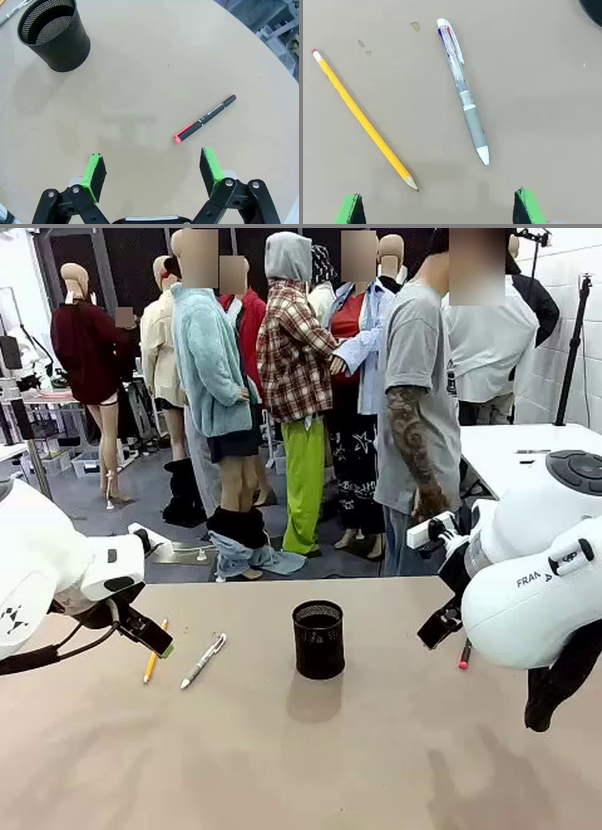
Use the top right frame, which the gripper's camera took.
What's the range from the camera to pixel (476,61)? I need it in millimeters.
258
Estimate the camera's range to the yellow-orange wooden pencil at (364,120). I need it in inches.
10.0
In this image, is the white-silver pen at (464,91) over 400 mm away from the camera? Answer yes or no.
no
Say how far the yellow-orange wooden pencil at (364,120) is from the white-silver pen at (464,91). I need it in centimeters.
9.7
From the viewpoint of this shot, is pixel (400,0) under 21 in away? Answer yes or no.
yes
